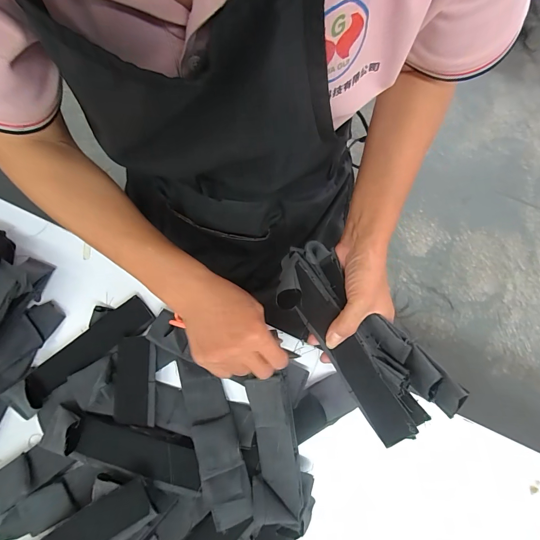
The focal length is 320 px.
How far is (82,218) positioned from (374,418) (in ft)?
1.036

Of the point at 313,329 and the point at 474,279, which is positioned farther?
the point at 474,279

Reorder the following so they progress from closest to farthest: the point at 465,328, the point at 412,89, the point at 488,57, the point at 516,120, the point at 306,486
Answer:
the point at 488,57, the point at 412,89, the point at 306,486, the point at 465,328, the point at 516,120

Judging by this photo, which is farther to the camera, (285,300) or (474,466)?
(474,466)

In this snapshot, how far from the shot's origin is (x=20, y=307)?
41.2 centimetres

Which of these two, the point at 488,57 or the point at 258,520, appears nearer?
the point at 488,57

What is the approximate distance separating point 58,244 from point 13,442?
25.7 centimetres

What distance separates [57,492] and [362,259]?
1.416 feet

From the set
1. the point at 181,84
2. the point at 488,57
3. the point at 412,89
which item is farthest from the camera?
the point at 412,89

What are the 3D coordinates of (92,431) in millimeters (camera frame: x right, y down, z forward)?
(-202, 185, 368)

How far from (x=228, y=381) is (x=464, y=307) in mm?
1098

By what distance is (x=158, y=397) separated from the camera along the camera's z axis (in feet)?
1.259

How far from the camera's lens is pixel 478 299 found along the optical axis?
1.184m

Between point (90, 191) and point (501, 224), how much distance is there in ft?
4.778

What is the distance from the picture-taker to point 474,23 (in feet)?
0.705

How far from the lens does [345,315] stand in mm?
287

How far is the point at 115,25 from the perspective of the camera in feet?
0.635

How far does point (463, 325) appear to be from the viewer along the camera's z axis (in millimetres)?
1150

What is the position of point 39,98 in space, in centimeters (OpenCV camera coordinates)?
(-17.4, -12.9, 25.0)

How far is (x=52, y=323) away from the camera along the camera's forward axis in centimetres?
42.5

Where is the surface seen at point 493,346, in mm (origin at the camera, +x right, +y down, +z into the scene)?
(804, 275, 1124)

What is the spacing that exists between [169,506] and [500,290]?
1303 millimetres

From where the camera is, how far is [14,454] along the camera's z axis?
0.401 metres
